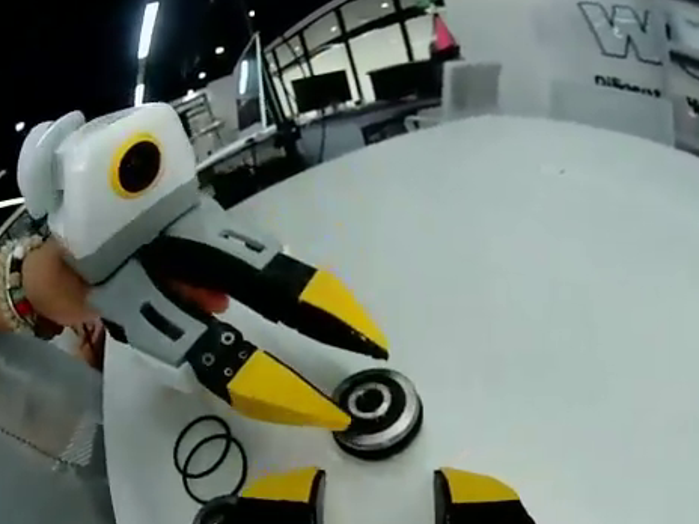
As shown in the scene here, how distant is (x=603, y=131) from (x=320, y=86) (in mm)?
2373

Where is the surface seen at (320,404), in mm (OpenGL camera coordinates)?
(-12, -52, -110)

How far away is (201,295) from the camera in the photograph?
0.163 meters

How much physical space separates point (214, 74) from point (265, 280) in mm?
5455

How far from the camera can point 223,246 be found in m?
0.144

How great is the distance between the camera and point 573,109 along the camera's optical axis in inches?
30.56

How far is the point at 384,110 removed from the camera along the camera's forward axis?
78.35 inches

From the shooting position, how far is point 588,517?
6.5 cm

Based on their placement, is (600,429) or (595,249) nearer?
(600,429)

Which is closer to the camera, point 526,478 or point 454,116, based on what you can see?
point 526,478

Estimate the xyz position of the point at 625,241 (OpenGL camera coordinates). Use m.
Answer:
(0.239, 0.031, -0.201)

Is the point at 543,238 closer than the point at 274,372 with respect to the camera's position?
No

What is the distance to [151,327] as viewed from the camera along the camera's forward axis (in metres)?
0.110

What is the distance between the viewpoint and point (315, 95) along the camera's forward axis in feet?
8.131

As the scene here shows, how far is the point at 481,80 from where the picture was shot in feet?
4.496

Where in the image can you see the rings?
[207,455]

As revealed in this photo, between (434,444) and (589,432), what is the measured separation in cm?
7.4

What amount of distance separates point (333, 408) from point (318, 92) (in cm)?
283.9
